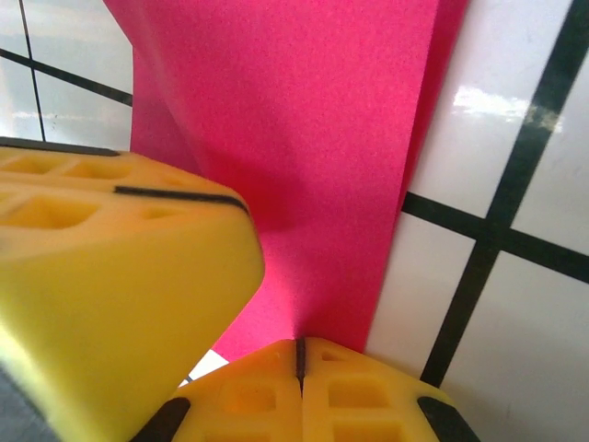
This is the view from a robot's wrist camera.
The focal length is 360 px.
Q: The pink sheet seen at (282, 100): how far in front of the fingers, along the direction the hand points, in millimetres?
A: roughly 6 millimetres
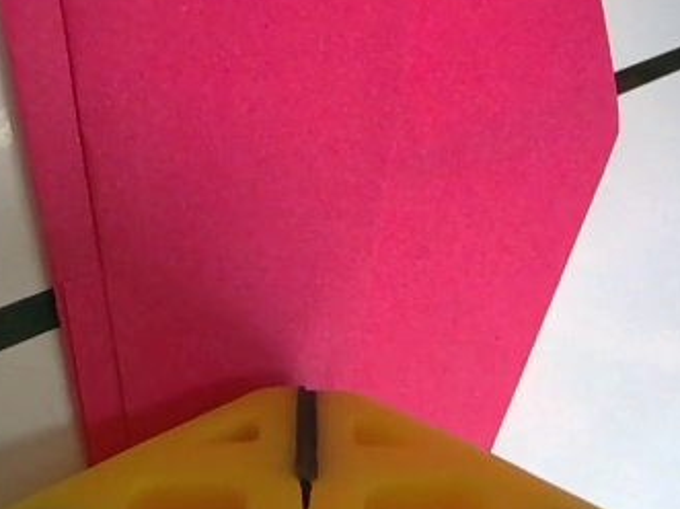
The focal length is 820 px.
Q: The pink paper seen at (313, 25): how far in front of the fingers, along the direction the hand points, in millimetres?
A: roughly 27 millimetres
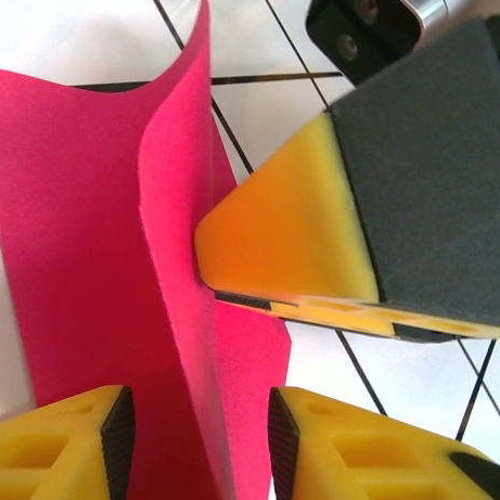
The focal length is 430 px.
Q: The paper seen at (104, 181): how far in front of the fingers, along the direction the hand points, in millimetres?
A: roughly 57 millimetres
